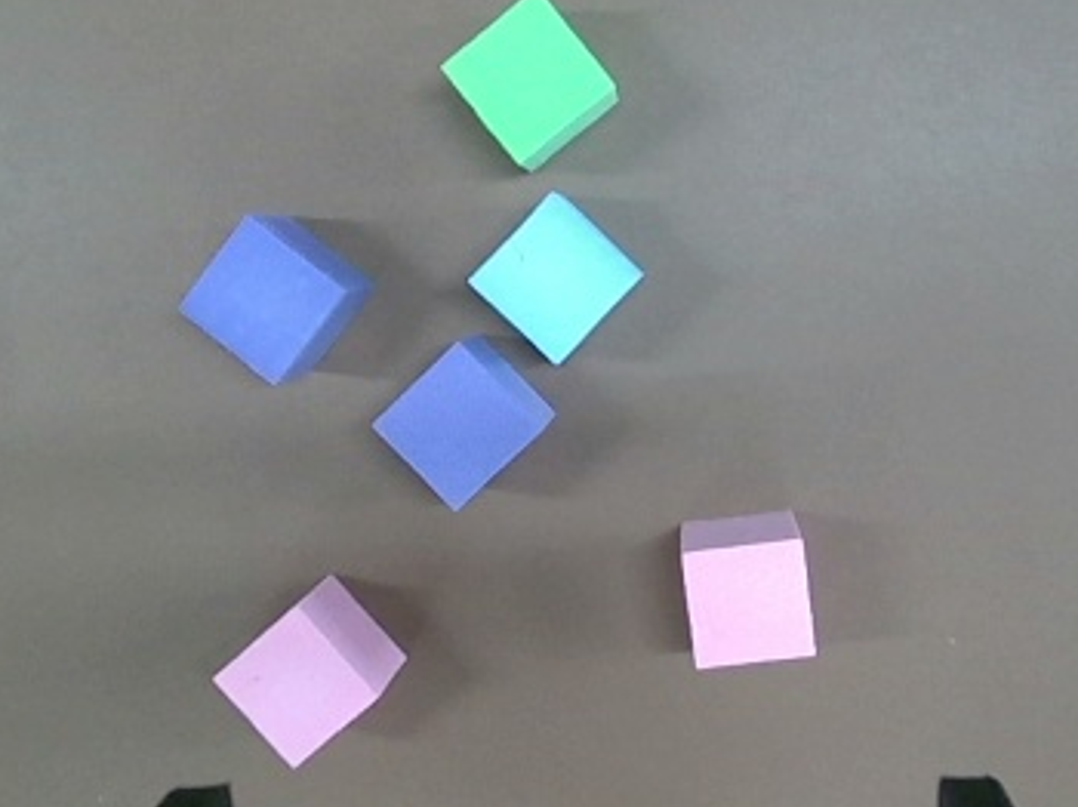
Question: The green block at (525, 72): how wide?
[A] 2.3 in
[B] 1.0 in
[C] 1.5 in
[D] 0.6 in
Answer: A

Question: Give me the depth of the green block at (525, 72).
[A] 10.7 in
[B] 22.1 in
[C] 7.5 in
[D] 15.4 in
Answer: B

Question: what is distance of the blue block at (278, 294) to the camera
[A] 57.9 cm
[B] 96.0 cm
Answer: A

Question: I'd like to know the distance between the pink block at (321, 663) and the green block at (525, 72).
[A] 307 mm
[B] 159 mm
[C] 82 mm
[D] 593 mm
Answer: A

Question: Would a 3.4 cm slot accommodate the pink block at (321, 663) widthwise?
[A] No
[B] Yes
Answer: A

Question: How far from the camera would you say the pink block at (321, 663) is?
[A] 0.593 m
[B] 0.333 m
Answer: A

